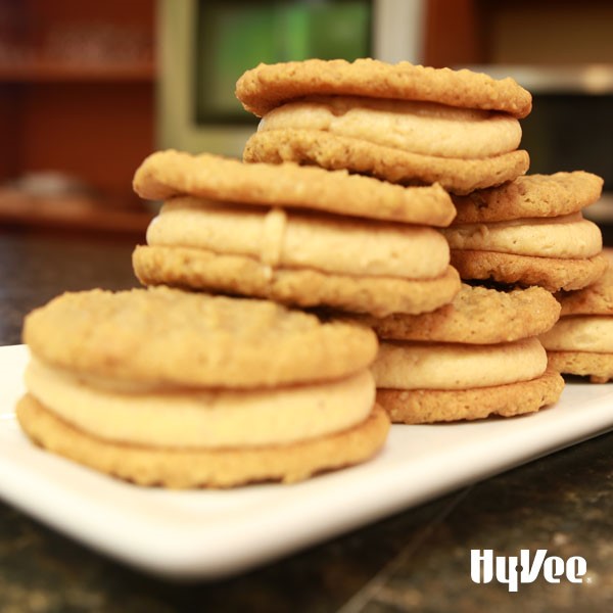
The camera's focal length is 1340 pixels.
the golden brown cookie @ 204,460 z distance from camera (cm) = 26
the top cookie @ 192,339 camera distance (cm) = 26
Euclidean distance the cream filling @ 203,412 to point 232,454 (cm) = 1
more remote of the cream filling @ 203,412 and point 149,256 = point 149,256
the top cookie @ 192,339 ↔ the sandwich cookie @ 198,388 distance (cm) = 1
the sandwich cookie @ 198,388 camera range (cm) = 27
